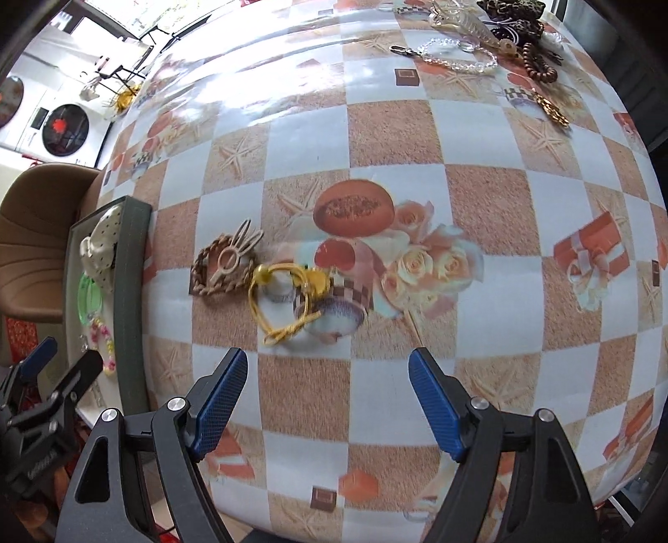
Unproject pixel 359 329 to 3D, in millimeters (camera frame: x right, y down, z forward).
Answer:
(20, 28, 159)

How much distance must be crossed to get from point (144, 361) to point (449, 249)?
0.295 m

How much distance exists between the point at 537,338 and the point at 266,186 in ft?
0.742

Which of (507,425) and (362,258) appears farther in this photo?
(362,258)

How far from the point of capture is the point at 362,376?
0.513ft

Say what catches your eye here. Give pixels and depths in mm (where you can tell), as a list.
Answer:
- checked tablecloth (387, 133): 162 mm
- pale rabbit-shaped clip (235, 255): 178 mm
- yellow cord bracelet (284, 305)
- braided tan ring (208, 271)

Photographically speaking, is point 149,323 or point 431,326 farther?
point 149,323

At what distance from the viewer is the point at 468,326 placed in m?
0.141

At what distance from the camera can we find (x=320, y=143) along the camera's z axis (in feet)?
0.574

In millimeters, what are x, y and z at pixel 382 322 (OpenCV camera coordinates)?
(34, 23, 156)

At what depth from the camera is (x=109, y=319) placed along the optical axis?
8.96 inches

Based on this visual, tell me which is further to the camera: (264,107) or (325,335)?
(264,107)

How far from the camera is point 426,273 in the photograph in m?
0.151

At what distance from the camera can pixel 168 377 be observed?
20.1 centimetres

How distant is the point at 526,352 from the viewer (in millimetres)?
128

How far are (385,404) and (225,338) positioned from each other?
127 millimetres

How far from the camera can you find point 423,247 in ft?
0.499

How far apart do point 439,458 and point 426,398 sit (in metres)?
0.098
